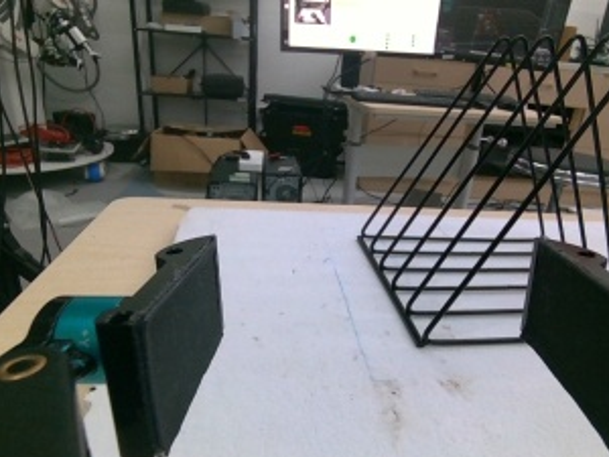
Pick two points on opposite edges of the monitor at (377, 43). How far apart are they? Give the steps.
Real span: about 60.3 cm
Edge pixels: (281, 43), (433, 43)
Span in the image = 433 - 281 = 152 px
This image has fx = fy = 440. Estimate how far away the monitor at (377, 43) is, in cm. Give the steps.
Distance = focal length * real span / span in the image = 440 * 60.3 / 152 = 174.6 cm
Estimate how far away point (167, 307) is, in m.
0.075
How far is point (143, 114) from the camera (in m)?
2.884
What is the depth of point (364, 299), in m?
0.312
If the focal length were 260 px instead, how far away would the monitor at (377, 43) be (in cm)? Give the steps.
Distance = focal length * real span / span in the image = 260 * 60.3 / 152 = 103.1 cm
